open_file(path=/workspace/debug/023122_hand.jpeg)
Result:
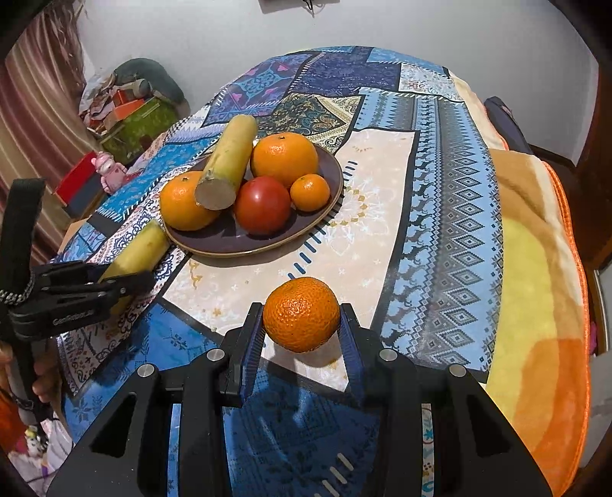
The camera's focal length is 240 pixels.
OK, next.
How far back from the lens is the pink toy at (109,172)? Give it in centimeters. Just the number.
71.3
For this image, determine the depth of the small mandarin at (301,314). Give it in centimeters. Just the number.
9.9
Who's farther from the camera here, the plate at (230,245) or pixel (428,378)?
plate at (230,245)
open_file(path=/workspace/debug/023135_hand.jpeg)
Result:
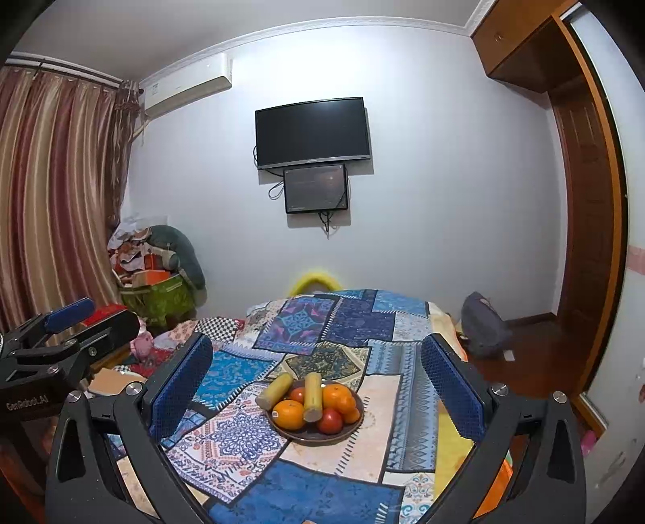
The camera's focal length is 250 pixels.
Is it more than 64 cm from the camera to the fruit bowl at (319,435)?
No
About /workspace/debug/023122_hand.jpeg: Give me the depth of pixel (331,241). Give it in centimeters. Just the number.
18.7
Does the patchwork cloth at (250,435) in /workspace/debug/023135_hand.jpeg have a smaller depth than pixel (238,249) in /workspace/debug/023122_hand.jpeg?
No
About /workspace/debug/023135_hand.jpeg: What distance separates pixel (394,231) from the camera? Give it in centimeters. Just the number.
153.5
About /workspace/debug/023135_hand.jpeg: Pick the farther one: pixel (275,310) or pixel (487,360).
pixel (487,360)
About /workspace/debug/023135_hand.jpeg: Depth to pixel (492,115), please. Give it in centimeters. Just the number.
121.4
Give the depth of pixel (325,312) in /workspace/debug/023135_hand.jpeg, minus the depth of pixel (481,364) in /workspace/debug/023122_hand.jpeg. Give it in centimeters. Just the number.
71.7
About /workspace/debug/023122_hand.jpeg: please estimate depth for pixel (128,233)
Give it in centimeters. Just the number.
24.8
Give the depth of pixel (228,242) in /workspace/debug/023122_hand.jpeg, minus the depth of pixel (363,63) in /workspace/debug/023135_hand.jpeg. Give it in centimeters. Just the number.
-108.3
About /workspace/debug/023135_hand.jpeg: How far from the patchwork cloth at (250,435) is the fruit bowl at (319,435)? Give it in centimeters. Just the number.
12.3
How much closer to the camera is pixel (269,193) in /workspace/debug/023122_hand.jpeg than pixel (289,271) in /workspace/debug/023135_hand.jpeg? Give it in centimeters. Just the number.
151.5
